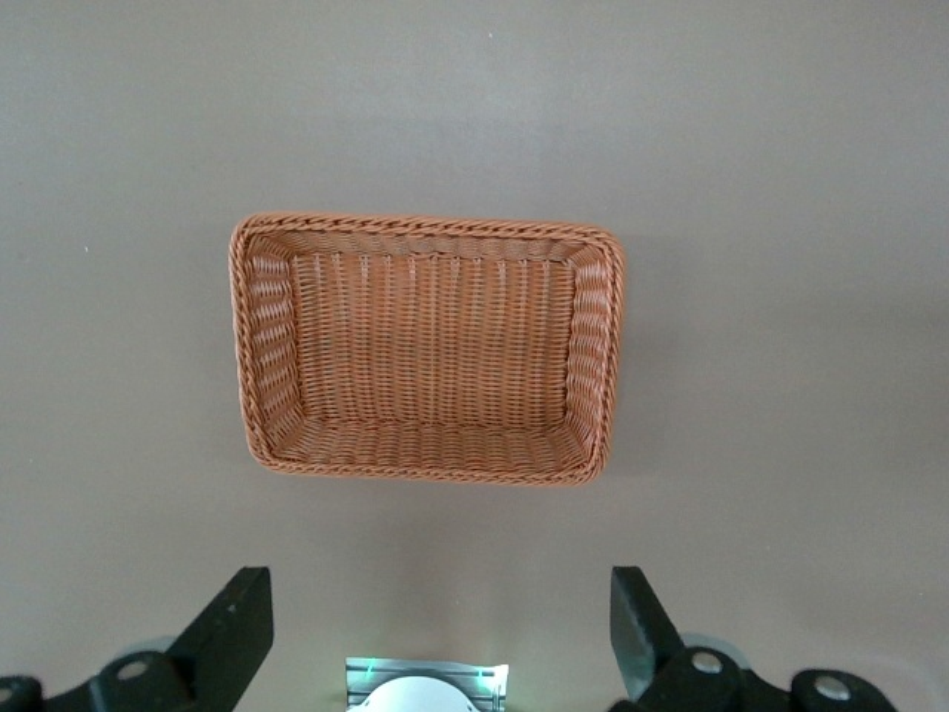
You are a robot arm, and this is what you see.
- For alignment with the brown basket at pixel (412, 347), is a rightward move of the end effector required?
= no
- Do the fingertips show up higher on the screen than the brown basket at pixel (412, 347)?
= no
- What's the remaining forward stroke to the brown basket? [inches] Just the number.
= 15.9
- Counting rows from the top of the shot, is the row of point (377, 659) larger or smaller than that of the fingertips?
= larger
